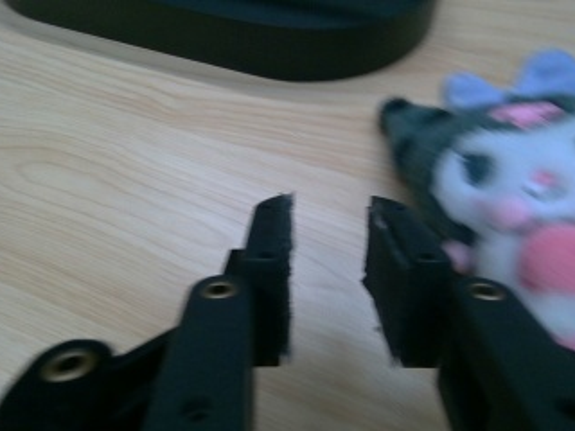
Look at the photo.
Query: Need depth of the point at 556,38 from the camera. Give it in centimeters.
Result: 21.6 centimeters
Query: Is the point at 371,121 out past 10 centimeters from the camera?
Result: Yes
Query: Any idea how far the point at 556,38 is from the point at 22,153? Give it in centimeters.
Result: 28.4 centimeters
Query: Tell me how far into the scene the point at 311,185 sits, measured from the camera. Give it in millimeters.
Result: 163 millimeters
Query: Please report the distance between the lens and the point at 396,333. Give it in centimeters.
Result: 8.0 centimeters
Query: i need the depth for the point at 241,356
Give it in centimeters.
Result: 5.6 centimeters
